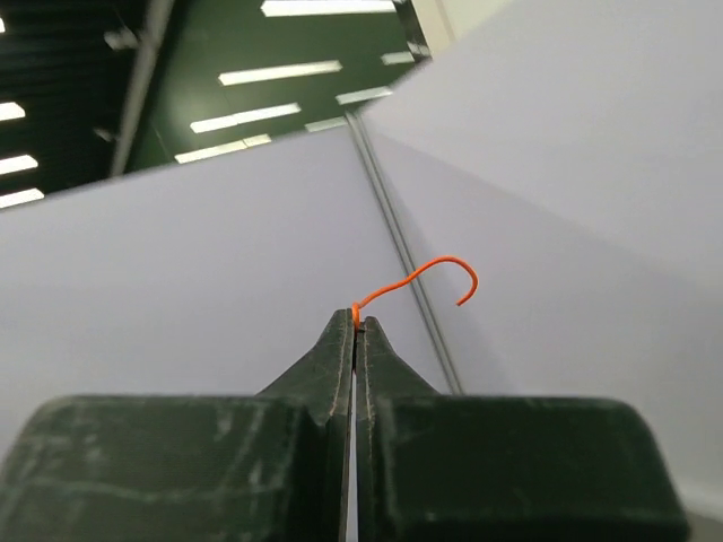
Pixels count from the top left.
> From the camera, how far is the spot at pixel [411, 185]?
106 centimeters.
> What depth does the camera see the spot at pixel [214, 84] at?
356 centimeters.
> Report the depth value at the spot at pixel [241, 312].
91 centimeters.
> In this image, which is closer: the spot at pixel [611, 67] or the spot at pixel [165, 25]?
The spot at pixel [611, 67].
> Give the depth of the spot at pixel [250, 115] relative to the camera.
347 centimeters.
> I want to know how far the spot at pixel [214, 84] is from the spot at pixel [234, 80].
23 centimeters.
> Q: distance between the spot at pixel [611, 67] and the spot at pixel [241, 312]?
78 centimeters.
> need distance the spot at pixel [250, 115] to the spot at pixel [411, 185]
280 centimeters.
